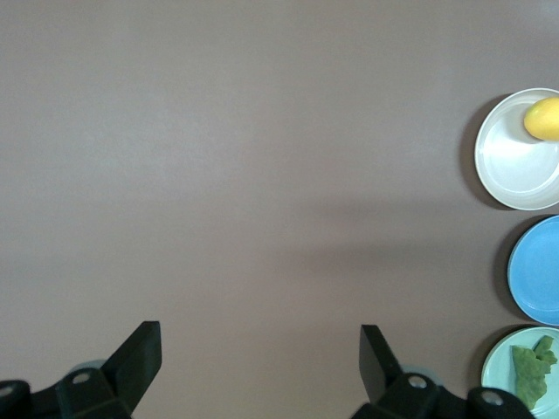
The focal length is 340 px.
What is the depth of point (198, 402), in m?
0.598
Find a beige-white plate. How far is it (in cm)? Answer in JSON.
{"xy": [511, 165], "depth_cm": 56.6}
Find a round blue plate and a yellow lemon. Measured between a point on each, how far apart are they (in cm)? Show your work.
Round blue plate: pixel (537, 271), depth ≈ 58.6 cm
Yellow lemon: pixel (542, 118), depth ≈ 51.9 cm
Gap in the image plane ≈ 25.3 cm
Depth gap = 58.6 - 51.9 = 6.7 cm
Straight-line distance = √(gap in the image plane² + depth gap²) = √(25.3² + 6.7²) = 26.2 cm
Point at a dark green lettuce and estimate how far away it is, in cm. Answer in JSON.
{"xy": [531, 371], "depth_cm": 58.7}
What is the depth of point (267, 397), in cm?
60.2
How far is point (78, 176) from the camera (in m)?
0.543
